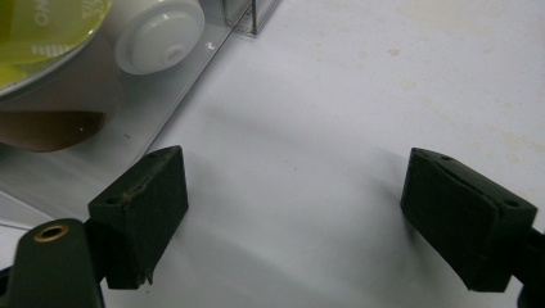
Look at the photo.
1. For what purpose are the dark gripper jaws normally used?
They are normally used to grasp and hold objects.
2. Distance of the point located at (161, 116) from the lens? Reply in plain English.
It's about 11.8 centimeters away.
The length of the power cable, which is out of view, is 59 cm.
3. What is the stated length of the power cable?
59 cm
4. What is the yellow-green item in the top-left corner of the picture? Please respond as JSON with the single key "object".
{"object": "lid"}
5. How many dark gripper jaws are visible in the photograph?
Two dark gripper jaws are visible.
